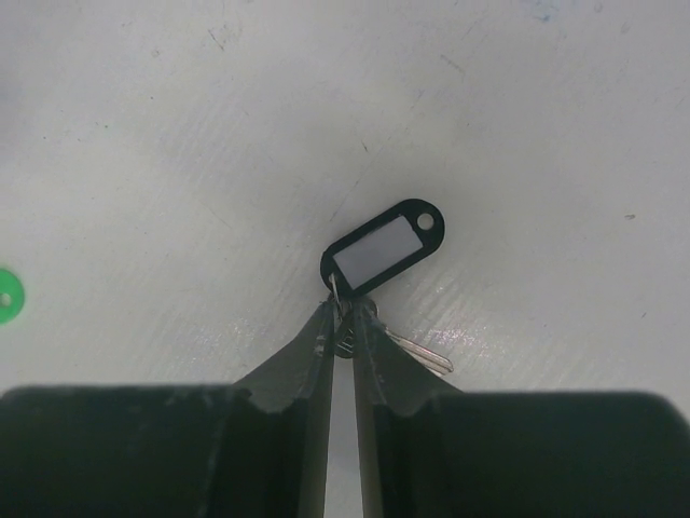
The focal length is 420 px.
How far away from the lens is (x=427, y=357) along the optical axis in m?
0.155

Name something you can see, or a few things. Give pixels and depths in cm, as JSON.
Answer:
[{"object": "black tag", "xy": [383, 246], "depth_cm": 15.4}]

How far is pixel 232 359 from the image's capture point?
6.23 inches

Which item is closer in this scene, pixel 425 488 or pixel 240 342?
pixel 425 488

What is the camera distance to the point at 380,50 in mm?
153

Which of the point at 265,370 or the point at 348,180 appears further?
the point at 348,180

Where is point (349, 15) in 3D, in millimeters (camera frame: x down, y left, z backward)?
(-91, -1, -153)

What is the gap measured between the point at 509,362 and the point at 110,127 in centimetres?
17.3

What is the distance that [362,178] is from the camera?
0.155 metres

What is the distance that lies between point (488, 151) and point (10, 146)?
18.1cm

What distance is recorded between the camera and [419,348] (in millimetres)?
155

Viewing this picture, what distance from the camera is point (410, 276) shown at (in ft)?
0.508

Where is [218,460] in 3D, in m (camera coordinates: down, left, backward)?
(0.017, 0.011, -0.036)

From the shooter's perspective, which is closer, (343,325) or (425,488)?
(425,488)

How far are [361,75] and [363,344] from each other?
10.1 centimetres

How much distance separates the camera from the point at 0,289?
157 millimetres

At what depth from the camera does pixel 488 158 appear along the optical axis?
0.153m

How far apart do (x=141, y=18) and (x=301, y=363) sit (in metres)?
0.147
